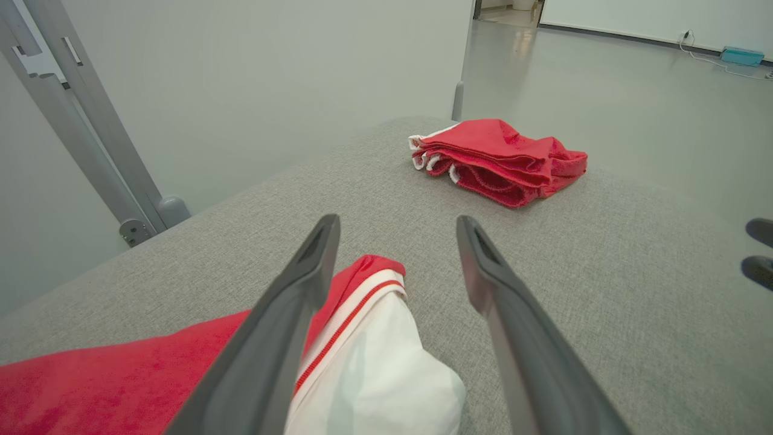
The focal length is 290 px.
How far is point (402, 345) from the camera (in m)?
0.15
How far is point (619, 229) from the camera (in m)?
0.28
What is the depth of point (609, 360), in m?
0.18
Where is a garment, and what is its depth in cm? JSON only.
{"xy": [508, 167], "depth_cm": 27.3}
